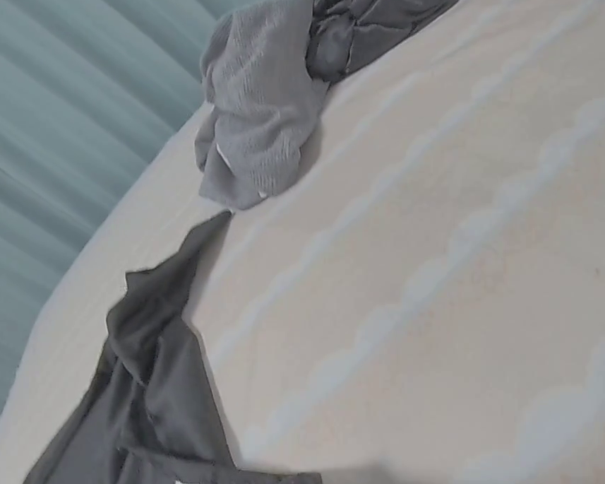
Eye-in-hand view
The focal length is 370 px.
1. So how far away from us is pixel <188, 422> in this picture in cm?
Roughly 18.1 centimetres
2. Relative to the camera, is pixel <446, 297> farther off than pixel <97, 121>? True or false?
False
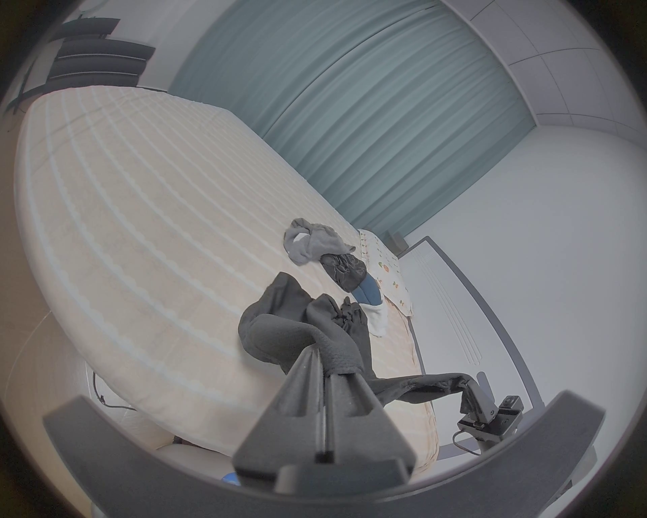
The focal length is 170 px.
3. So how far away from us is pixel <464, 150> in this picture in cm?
Roughly 121.2 centimetres
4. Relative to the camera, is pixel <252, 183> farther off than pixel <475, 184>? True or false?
False
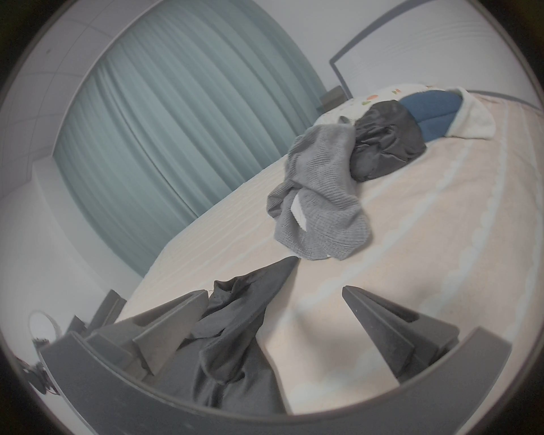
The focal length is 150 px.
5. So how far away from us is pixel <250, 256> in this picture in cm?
Roughly 25.7 centimetres
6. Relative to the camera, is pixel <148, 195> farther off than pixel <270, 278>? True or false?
True
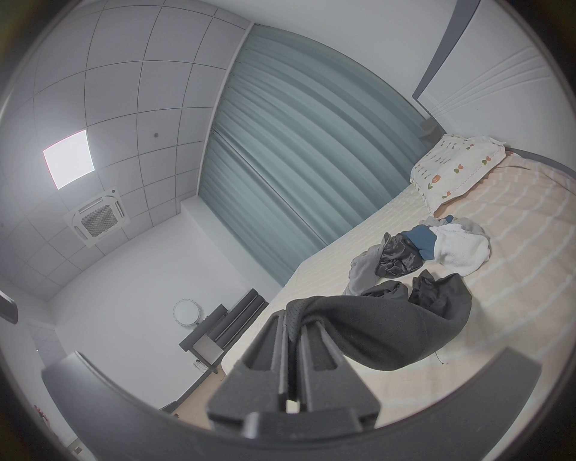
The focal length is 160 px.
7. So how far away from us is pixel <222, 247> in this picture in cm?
Roughly 293.2 centimetres
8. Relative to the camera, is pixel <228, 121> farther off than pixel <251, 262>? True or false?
False
